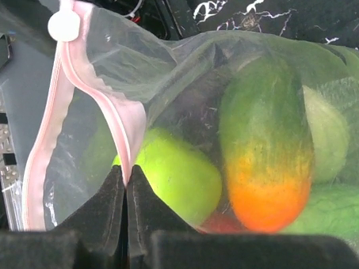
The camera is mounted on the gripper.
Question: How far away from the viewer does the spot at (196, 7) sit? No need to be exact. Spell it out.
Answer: forty-nine centimetres

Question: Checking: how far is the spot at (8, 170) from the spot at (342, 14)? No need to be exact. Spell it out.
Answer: seventy-two centimetres

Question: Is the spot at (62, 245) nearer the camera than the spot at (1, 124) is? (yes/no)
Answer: yes

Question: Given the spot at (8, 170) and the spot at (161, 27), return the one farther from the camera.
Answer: the spot at (8, 170)

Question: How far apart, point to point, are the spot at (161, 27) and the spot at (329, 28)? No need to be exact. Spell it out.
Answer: twenty-four centimetres

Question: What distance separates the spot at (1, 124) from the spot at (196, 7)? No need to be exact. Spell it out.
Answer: fifty-seven centimetres

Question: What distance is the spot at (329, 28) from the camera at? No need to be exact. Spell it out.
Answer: forty centimetres

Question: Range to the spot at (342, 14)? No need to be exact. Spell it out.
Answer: thirty-nine centimetres

